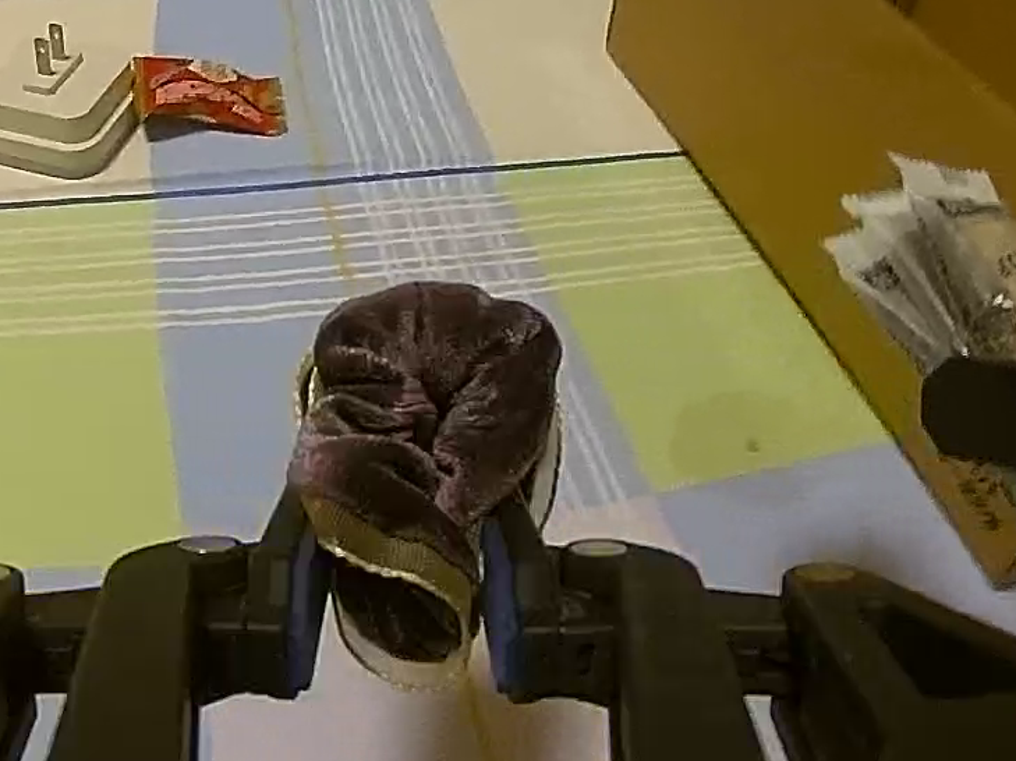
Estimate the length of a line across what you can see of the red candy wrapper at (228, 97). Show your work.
Real size ≈ 6.9 cm
Opposite edges: (134, 86), (285, 104)
Size in pixels = √((285 - 134)² + (104 - 86)²) = 152 px
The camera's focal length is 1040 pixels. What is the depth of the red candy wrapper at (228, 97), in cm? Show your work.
Depth = focal length × real size / size in pixels = 1040 × 6.9 / 152 = 47.2 cm
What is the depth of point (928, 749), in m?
0.061
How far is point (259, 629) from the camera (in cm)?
10.1
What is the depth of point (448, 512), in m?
0.132
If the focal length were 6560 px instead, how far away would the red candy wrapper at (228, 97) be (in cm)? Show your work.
Depth = focal length × real size / size in pixels = 6560 × 6.9 / 152 = 297.8 cm
